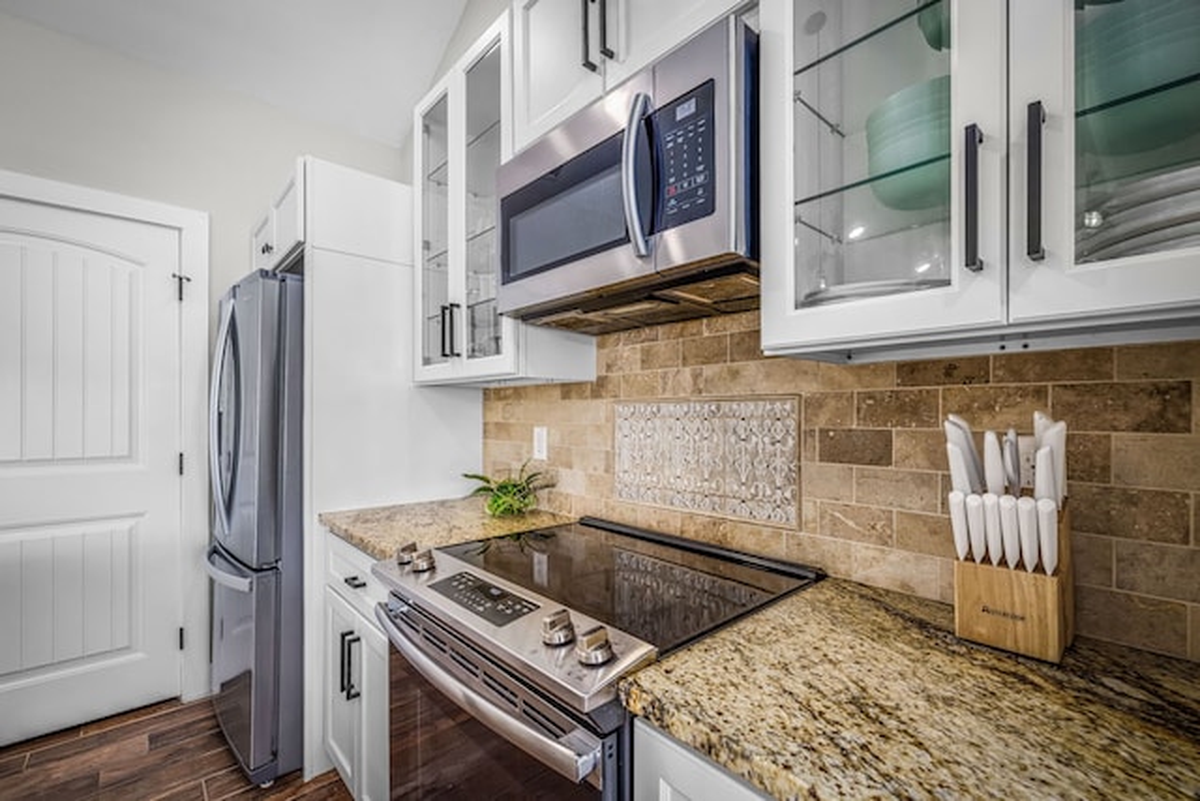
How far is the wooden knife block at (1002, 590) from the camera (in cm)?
81.1
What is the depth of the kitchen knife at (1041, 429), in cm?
83.3
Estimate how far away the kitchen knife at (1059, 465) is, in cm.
79.7
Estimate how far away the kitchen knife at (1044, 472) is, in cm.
76.9
